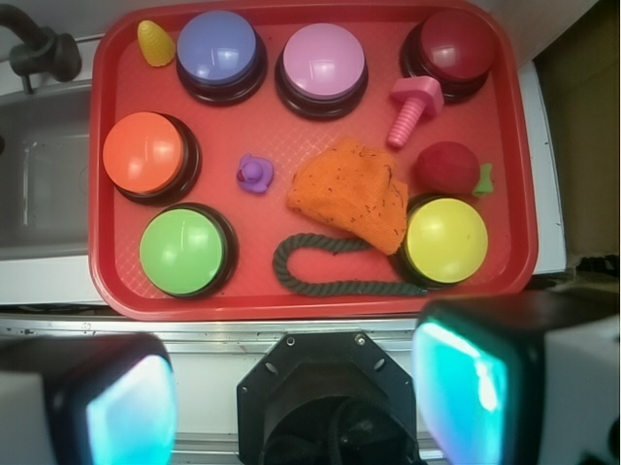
Input: what is distance of the red tray at pixel 108,145 to the camera
Tell me briefly.
Output: Estimated at 26.2 cm.
